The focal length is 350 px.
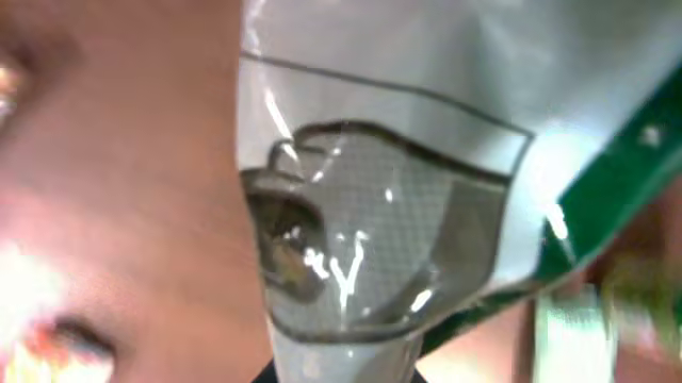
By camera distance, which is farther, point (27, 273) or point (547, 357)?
point (27, 273)

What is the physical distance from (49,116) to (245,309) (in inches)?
10.22

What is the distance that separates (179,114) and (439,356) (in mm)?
328

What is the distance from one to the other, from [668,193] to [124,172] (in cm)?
50.2

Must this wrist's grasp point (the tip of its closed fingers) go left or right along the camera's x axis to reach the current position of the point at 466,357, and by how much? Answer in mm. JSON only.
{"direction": "right", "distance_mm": 117}

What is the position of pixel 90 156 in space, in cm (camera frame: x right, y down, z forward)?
(-23.3, -3.1, 32.2)

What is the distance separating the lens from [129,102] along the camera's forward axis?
1.056ft

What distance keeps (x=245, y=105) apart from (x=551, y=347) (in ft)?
1.11

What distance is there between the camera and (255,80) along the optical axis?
0.32m

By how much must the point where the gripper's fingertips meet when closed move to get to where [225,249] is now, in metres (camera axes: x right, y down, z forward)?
(-0.104, 0.020, 0.225)

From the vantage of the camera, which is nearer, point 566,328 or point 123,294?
point 566,328

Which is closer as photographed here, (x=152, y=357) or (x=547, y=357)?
(x=547, y=357)

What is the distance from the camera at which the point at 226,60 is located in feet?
1.05

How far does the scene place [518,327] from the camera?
31.3 centimetres

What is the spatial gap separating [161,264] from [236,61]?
0.20 m

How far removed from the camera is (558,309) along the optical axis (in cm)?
29.4

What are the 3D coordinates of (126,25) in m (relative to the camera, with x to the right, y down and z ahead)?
(-0.199, -0.156, 0.322)

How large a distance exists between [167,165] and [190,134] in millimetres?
36

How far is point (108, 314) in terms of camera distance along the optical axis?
0.32 meters

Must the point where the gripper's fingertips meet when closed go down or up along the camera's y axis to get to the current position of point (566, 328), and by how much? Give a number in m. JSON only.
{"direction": "down", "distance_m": 0.081}

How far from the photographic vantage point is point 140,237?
32.1cm

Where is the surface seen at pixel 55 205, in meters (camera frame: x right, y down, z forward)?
(-0.266, 0.015, 0.323)

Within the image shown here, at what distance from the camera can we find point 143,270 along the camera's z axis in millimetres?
321

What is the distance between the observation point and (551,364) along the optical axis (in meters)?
0.29

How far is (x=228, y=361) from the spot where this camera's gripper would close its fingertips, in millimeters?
276
